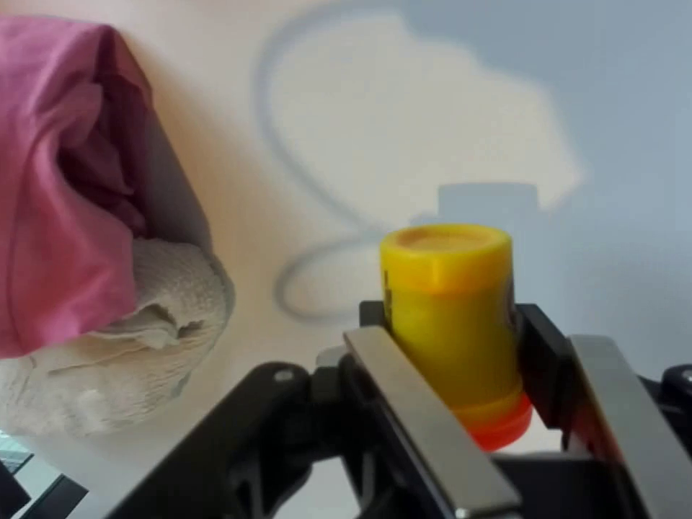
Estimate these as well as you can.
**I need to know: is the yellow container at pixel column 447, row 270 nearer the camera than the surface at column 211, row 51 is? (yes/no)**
yes

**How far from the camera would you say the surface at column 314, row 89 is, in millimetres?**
213 mm.

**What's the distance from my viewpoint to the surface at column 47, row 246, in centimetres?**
Maybe 22.0 cm.

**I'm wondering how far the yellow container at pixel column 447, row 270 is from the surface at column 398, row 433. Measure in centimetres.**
roughly 4.9 cm

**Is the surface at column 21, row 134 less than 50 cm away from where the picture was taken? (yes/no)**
yes

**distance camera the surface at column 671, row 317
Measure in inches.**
Somewhere near 8.0 in.

